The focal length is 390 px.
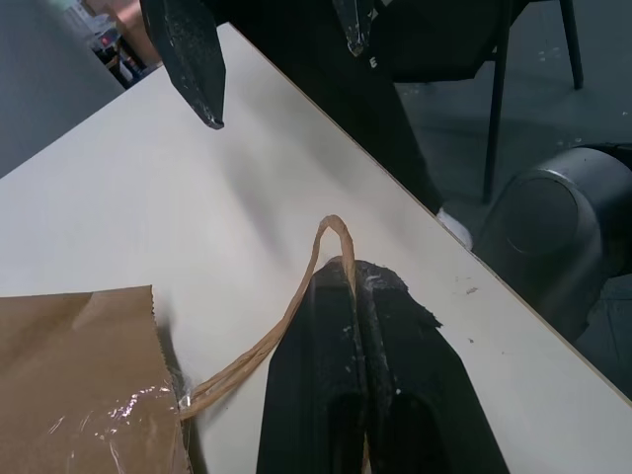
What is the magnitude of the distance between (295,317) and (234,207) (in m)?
0.161

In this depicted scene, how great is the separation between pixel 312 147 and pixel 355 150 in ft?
0.108

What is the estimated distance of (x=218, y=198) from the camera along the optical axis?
0.241 metres

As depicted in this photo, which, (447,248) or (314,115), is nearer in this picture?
(447,248)

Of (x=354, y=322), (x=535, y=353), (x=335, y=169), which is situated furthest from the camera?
(x=335, y=169)

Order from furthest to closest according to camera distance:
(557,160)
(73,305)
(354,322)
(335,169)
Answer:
1. (557,160)
2. (335,169)
3. (73,305)
4. (354,322)

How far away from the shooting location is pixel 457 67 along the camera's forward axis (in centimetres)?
83.1

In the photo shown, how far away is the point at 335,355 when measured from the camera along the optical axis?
63mm

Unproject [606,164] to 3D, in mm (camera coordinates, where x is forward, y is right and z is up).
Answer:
(265, 200, 52)

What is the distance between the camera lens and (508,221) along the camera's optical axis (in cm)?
29.3

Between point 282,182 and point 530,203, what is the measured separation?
7.25 inches

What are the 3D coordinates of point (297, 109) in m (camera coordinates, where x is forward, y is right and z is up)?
(0.266, -0.012, 0.089)

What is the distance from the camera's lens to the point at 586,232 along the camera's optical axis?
251mm

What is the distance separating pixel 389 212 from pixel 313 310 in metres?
0.103

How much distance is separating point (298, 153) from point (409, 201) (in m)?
0.091

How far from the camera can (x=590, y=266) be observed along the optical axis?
256 mm

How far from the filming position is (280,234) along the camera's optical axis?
0.193 meters

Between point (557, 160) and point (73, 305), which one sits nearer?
point (73, 305)

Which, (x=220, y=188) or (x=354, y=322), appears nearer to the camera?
(x=354, y=322)

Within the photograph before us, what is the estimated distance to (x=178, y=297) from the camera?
19.5 centimetres

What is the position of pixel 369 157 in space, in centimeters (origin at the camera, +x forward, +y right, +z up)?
(19.9, 2.8, 4.2)

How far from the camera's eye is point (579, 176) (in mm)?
263
